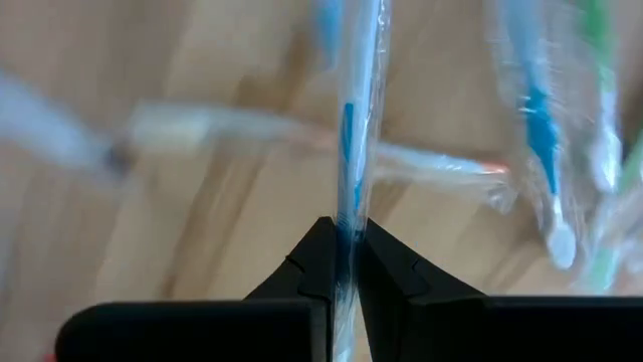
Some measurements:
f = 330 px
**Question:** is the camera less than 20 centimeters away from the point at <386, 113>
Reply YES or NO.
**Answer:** YES

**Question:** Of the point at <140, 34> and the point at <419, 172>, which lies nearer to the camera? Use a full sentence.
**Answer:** Of the two, the point at <140, 34> and the point at <419, 172>, the one nearest the camera is the point at <140, 34>.

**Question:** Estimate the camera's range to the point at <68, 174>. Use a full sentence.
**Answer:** In camera coordinates, the point at <68, 174> has a depth of 16 centimeters.

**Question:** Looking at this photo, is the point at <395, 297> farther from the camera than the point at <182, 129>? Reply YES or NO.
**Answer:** NO

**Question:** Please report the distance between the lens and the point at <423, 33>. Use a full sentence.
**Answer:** The distance between the lens and the point at <423, 33> is 15 centimeters.

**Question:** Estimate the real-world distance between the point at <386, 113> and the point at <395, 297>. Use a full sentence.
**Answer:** Taking depth into account, the point at <386, 113> and the point at <395, 297> are 11 centimeters apart.

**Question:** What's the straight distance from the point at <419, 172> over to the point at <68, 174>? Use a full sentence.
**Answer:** Between the point at <419, 172> and the point at <68, 174>, the distance is 17 centimeters.

